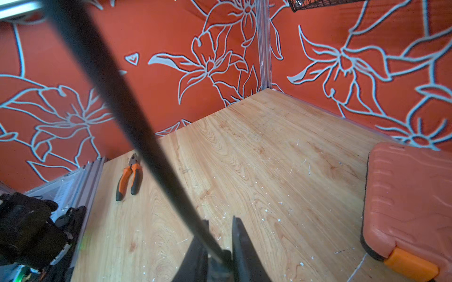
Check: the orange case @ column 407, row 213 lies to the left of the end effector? nope
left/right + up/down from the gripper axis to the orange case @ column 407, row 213 0.244 m right, 0.090 m down
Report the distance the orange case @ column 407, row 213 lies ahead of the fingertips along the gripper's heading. 0.084 m
